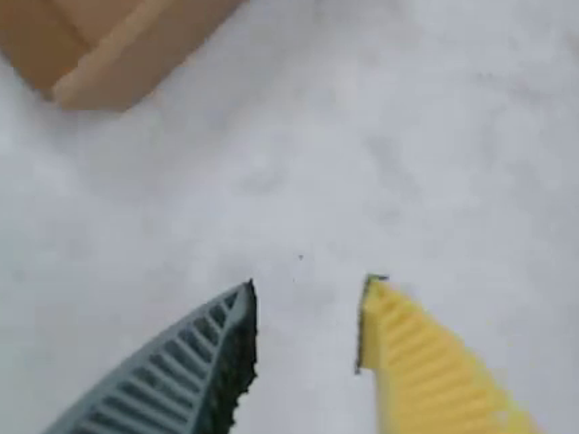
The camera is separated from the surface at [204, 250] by 20 cm.
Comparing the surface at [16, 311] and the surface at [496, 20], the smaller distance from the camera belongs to the surface at [496, 20].
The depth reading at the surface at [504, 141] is 17 cm.
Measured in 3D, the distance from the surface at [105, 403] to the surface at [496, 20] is 14 cm.
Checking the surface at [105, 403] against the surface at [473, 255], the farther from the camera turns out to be the surface at [473, 255].
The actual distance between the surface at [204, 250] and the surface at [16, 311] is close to 8 cm.
